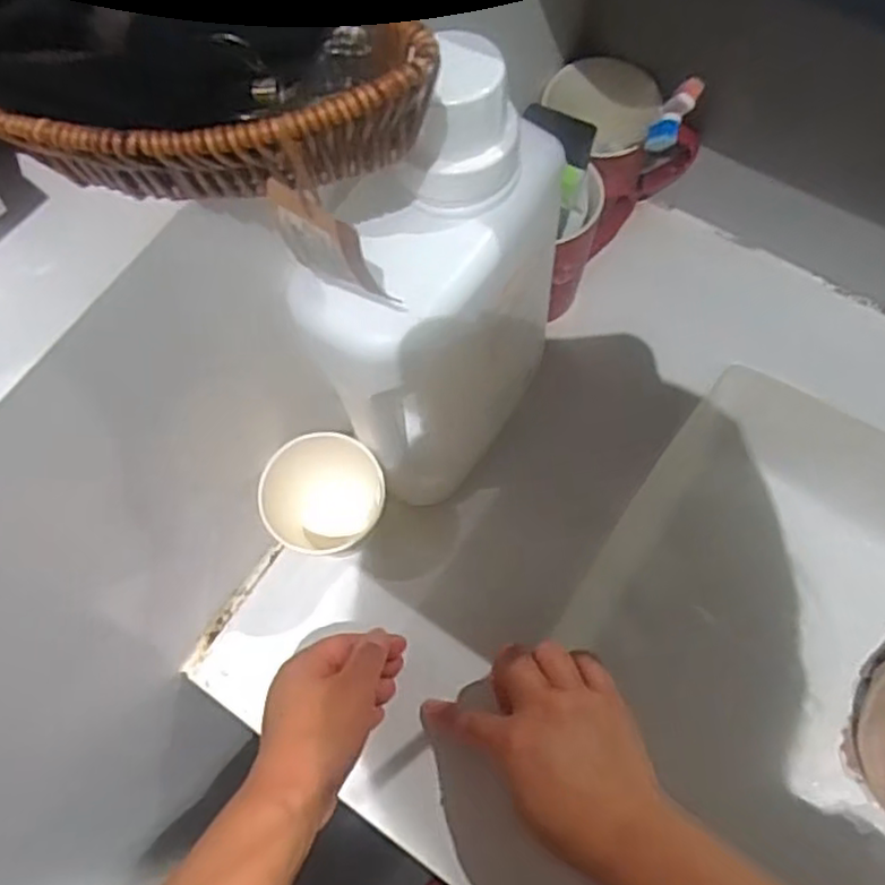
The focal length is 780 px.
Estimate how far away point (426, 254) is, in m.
0.392
